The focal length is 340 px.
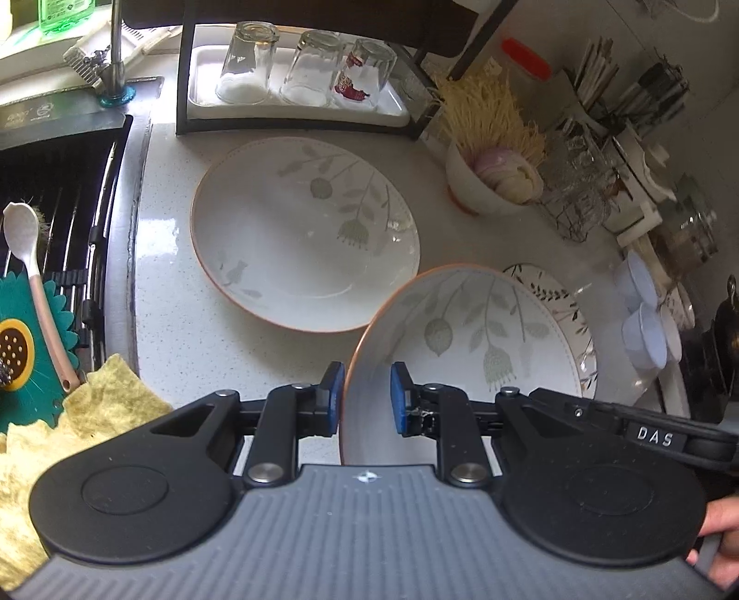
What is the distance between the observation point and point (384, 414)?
158 millimetres

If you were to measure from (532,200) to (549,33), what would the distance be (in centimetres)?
37.5

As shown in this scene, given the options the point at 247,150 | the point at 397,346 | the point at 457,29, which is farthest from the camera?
the point at 457,29

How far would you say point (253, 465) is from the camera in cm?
6.2

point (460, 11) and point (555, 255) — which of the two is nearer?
point (460, 11)

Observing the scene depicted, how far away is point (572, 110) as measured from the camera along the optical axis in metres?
0.491

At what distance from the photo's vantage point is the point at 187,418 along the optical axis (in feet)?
0.259

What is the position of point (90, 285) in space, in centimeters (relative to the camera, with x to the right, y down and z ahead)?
(-21.3, -0.3, 20.4)

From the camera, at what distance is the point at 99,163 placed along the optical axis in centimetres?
24.8

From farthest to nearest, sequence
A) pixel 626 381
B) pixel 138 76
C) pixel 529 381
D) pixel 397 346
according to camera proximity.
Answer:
pixel 626 381, pixel 138 76, pixel 529 381, pixel 397 346

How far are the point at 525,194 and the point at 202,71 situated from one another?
0.378 meters

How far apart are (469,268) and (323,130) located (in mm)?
258

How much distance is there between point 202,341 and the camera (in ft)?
0.710

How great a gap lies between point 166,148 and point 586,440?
354mm

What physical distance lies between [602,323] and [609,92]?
54.3 centimetres

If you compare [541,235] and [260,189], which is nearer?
[260,189]

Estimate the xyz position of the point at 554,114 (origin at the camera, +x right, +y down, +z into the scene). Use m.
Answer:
(0.329, -0.309, 0.496)

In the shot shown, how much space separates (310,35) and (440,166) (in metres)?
0.226

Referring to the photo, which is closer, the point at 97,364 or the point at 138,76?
the point at 97,364

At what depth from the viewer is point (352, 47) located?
1.059 ft

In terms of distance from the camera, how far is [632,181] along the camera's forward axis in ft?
1.629

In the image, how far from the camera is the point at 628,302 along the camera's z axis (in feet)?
1.617

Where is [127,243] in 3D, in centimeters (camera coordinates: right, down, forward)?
(-18.5, -3.5, 21.9)
